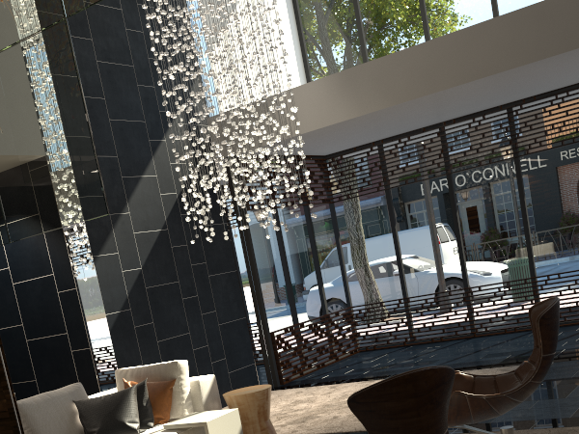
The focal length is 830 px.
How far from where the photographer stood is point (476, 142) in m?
11.1

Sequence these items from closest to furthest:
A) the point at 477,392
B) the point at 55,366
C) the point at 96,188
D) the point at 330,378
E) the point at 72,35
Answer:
1. the point at 96,188
2. the point at 477,392
3. the point at 55,366
4. the point at 72,35
5. the point at 330,378

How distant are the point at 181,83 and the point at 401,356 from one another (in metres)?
4.39

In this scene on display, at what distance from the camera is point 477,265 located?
36.6ft

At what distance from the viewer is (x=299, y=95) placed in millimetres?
9704

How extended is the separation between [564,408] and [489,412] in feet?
5.13

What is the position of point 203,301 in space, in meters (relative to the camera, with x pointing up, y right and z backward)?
(-0.92, -0.95, -9.19)

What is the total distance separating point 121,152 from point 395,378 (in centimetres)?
595

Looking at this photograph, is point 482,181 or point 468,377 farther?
point 482,181

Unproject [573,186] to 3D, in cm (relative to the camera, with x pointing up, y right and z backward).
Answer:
(31, 340, -1055)

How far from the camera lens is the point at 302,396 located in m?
8.82

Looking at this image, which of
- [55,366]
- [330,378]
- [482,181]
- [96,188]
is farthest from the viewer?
[482,181]

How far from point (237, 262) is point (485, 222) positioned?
3.35 m

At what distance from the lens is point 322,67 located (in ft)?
39.9

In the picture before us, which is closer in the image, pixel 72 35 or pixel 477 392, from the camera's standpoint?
pixel 477 392

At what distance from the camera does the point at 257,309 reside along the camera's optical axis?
397 inches

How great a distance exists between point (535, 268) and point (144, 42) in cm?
543

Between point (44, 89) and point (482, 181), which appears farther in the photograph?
point (482, 181)

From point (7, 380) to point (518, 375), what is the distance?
4183 mm

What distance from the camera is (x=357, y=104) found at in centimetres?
937

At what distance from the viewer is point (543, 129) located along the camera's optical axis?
1071 cm

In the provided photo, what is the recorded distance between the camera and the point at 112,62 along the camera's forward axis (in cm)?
876

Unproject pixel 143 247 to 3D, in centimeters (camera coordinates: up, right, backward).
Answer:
(-31, -148, -853)
